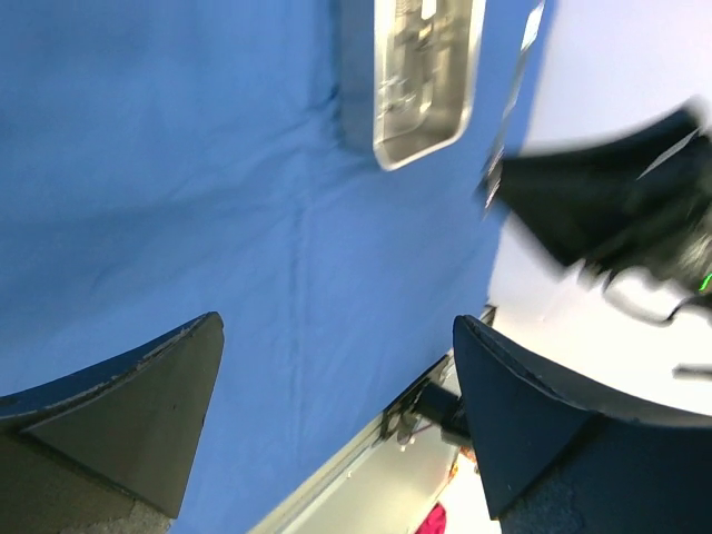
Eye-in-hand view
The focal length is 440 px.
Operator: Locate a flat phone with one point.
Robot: Not in this picture.
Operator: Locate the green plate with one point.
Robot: Can't see any green plate.
